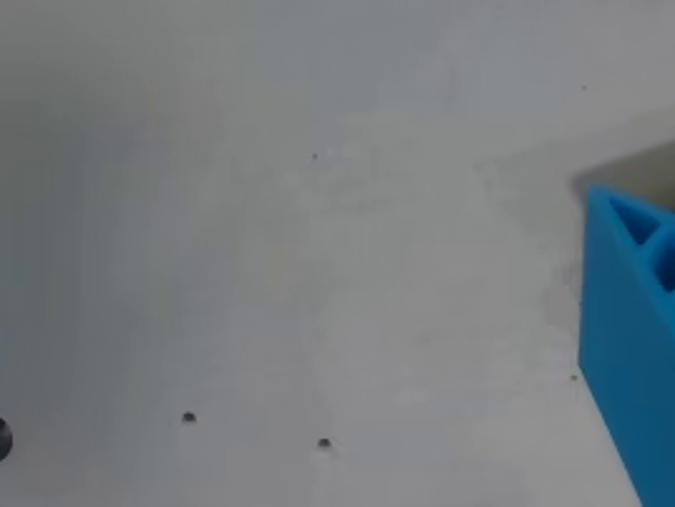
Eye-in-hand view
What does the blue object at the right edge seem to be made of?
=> Hard plastic
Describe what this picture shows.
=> A mostly bare, pale grey surface with a few small dark spots, a blue plastic piece with openings in its top at the right edge, and part of a dark round thing at the left edge.
For this image, determine the depth of the flat grey table at [293, 54].
=> 0.349 m
Tell me how far into the scene the point at [454, 341] sits, measured from the camera.
=> 0.386 m
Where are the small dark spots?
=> The small dark spots are on the pale grey surface.
